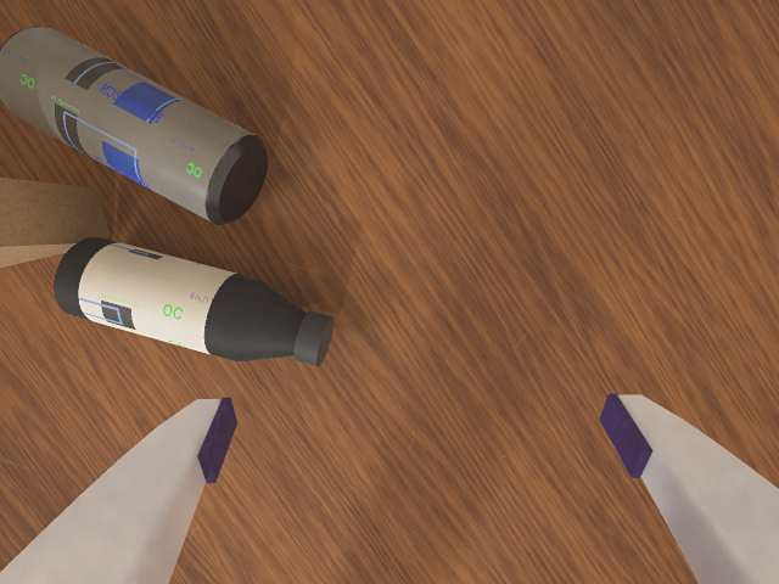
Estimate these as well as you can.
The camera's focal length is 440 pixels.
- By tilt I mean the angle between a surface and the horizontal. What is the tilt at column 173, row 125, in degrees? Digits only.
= 28
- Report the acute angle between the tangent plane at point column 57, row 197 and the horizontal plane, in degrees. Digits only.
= 90
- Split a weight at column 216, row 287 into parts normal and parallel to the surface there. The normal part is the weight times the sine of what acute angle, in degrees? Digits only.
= 41
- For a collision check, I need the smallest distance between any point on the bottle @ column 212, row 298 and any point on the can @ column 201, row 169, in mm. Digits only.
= 25
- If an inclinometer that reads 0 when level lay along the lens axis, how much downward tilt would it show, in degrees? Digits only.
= 79
